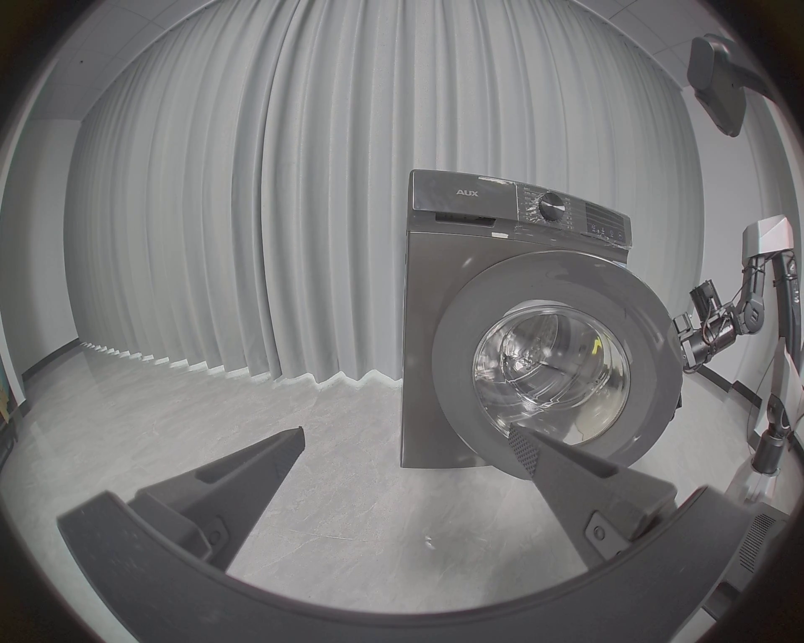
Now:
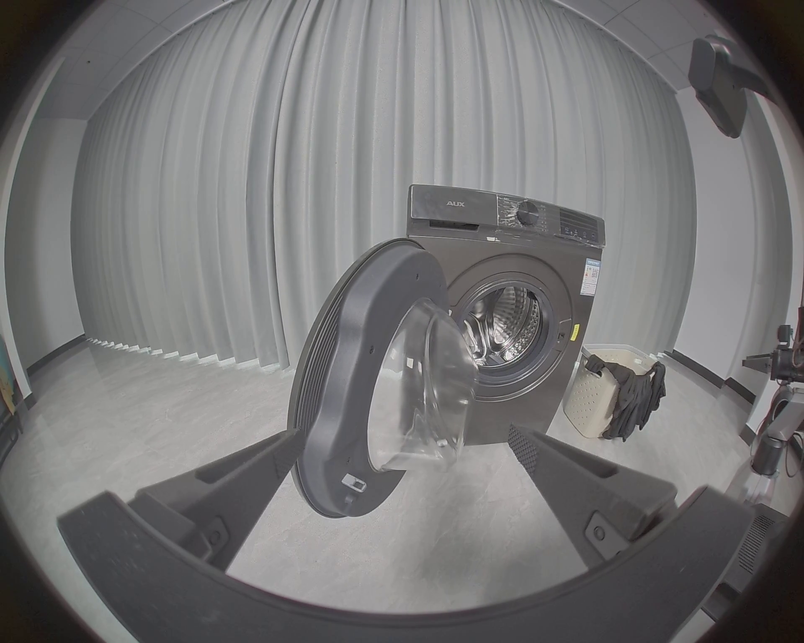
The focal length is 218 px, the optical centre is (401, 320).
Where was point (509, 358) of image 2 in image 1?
[520, 370]
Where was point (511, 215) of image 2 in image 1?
[533, 208]
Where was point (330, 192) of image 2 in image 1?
[323, 187]
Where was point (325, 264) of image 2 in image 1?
[319, 265]
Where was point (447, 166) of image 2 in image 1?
[451, 158]
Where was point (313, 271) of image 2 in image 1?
[304, 273]
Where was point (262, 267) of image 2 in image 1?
[251, 269]
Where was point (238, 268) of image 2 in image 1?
[226, 271]
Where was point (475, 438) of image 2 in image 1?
[483, 460]
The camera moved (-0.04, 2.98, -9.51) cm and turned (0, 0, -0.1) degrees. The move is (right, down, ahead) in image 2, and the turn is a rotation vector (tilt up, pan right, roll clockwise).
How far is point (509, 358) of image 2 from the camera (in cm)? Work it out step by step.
In image 1: (520, 370)
Lens distortion: too large to triangulate
Depth ≈ 71.0 cm
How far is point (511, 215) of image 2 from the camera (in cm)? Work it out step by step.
In image 1: (533, 208)
Lens distortion: too large to triangulate
Depth ≈ 47.1 cm
